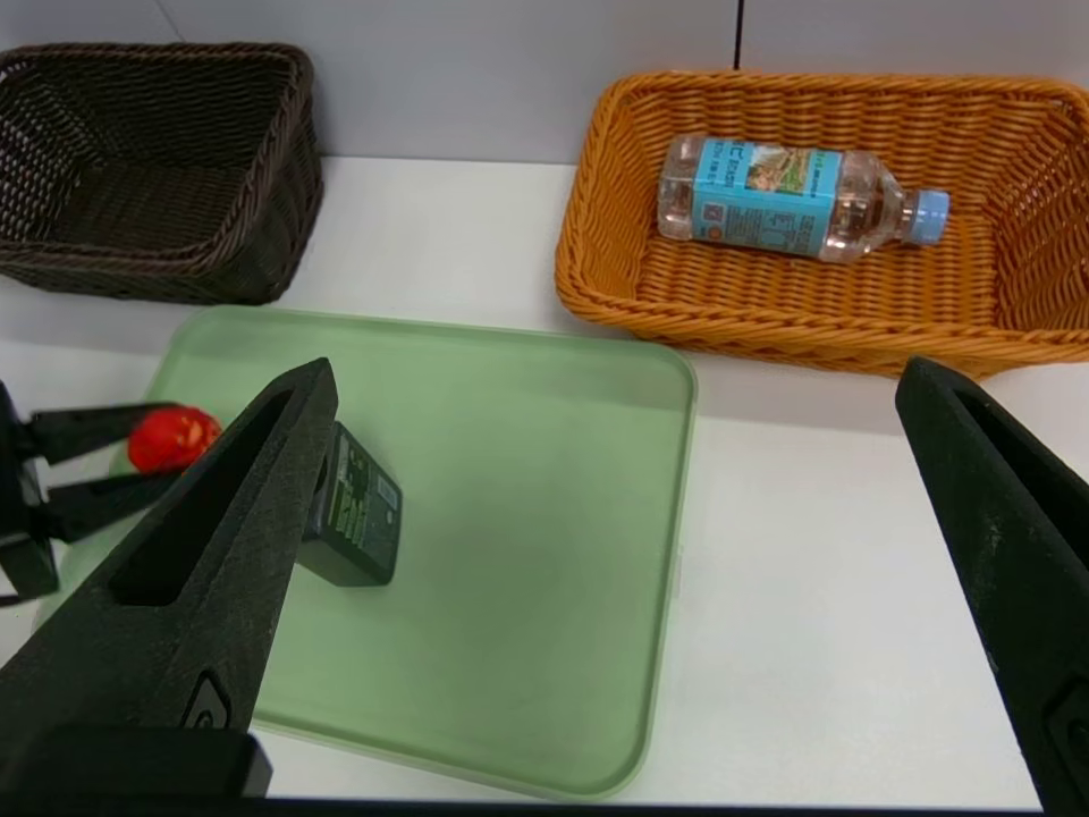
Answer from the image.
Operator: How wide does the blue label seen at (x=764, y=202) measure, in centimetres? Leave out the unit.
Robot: 8.3
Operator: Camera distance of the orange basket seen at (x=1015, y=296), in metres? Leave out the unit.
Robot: 0.437
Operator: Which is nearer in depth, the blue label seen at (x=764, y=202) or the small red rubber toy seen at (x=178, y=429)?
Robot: small red rubber toy
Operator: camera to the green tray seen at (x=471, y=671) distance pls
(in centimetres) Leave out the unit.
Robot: 40.8
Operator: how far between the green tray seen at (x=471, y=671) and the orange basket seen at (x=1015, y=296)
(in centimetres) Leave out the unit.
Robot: 38.8
